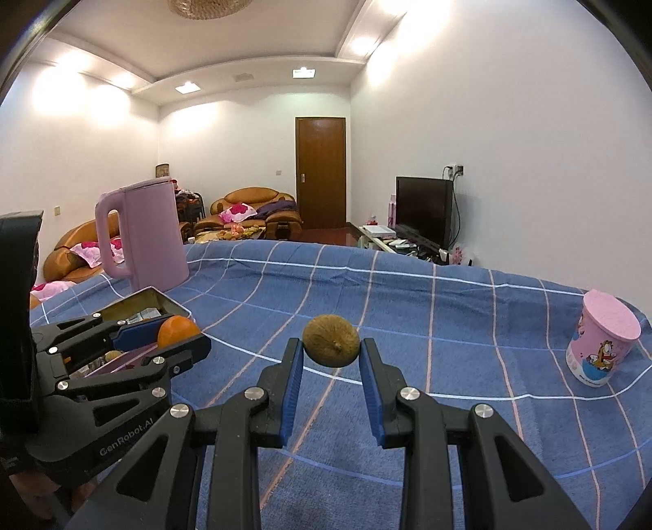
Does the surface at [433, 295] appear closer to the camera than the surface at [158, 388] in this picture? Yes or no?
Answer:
No.
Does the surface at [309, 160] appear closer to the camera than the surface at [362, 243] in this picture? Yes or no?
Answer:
No.
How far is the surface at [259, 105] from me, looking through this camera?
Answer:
11.3 feet.
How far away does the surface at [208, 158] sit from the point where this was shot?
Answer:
11.9 feet.
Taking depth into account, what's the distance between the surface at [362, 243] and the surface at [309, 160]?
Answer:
7.8 feet.
